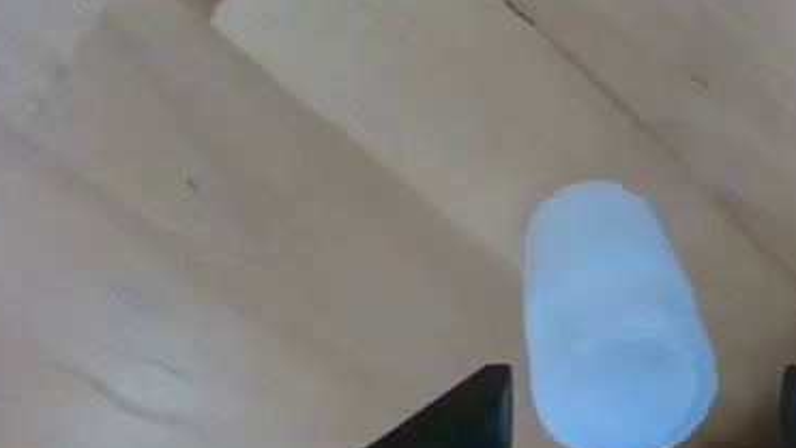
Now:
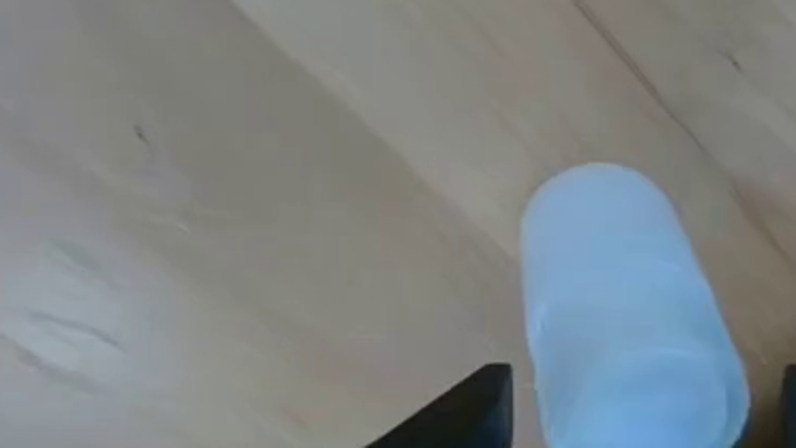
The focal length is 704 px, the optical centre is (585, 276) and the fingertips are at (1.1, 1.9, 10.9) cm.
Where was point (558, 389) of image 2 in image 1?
[547, 369]
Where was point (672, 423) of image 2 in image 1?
[648, 396]
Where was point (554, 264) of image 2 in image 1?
[545, 266]
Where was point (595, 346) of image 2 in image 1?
[577, 327]
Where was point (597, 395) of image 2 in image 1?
[583, 377]
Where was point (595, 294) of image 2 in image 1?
[578, 285]
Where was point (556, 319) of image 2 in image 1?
[548, 310]
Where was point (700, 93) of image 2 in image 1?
[674, 113]
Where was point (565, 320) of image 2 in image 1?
[556, 312]
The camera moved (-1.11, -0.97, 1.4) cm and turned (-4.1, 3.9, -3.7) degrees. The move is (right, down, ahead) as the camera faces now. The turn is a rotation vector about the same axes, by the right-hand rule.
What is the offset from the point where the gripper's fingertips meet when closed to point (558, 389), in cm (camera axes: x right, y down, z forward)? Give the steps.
Match in image 1: (547, 369)
Lens distortion: small
Without the rotation = (547, 369) rotated by (4.1, -3.9, 3.7) degrees = (495, 314)
Shift in y = 314 - 389 = -75 px
Pixels from centre = 314 - 276 = 38 px
Depth = (focal length · move down - pixels from centre · move ahead) / shift = (704 · (-0.97) - 38 · 1.4) / (-75) = (-682.88 - 53.2) / (-75) = -736.08 / (-75) = 9.8 cm
Right of the camera = (x - centre x) · depth / focal length = (558 - 585) · 9.8 / 704 = -0.4 cm
Down from the camera = (y - centre y) · depth / focal length = (389 - 276) · 9.8 / 704 = 1.6 cm
From the fingertips = (right, down, depth) - fingertips = (-0.4, 1.6, 9.8) - (1.1, 1.9, 10.9) = (-1.5, -0.3, -1.1) cm
Between the fingers? yes
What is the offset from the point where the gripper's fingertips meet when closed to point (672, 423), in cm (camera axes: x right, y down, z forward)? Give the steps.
Match in image 1: (648, 396)
Lens distortion: small
Without the rotation = (648, 396) rotated by (4.1, -3.9, 3.7) degrees = (593, 347)
Shift in x = 593 - 672 = -79 px
Pixels from centre = 593 - 585 = 8 px
Depth = (focal length · move right - pixels from centre · move ahead) / shift = (704 · (-1.11) - 8 · 1.4) / (-79) = (-781.44 - 11.2) / (-79) = -792.64 / (-79) = 10.0 cm
Right of the camera = (x - centre x) · depth / focal length = (672 - 585) · 10.0 / 704 = 1.2 cm
Down from the camera = (y - centre y) · depth / focal length = (423 - 276) · 10.0 / 704 = 2.1 cm
From the fingertips = (right, down, depth) - fingertips = (1.2, 2.1, 10.0) - (1.1, 1.9, 10.9) = (0.1, 0.2, -0.9) cm
Between the fingers? yes
